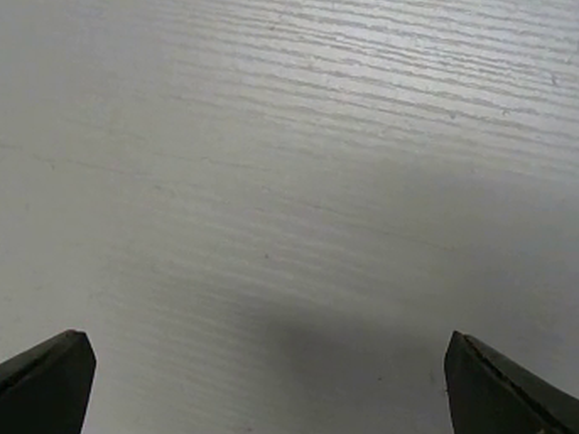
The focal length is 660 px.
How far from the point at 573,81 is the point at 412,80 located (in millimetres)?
50

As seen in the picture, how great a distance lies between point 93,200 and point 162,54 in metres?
0.060

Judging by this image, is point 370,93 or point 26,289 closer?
point 370,93

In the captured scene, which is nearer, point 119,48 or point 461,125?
point 461,125

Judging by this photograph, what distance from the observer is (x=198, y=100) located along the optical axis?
0.778 feet

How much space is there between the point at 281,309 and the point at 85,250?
7.9 centimetres

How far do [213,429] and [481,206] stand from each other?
0.428 feet

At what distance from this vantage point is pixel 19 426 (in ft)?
0.355

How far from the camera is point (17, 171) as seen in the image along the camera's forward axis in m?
0.256

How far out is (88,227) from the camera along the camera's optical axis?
25.2 cm

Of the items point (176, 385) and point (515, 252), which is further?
point (176, 385)

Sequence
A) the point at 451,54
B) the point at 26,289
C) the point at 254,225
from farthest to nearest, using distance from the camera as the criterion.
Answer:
the point at 26,289
the point at 254,225
the point at 451,54

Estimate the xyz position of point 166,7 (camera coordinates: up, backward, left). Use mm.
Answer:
(72, -236, 43)

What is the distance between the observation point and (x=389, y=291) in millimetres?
230

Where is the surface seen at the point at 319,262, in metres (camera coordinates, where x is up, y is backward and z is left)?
(-0.016, -0.234, -0.011)

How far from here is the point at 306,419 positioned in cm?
24.2

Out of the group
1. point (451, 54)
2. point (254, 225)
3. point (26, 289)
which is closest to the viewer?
point (451, 54)

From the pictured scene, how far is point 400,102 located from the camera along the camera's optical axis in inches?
8.74

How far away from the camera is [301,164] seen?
232mm

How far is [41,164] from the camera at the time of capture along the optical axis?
253mm

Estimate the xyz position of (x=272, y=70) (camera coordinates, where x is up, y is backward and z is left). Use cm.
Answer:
(4.9, -23.0, 0.6)

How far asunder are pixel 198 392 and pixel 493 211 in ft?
0.419

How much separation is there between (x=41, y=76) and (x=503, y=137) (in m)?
0.166
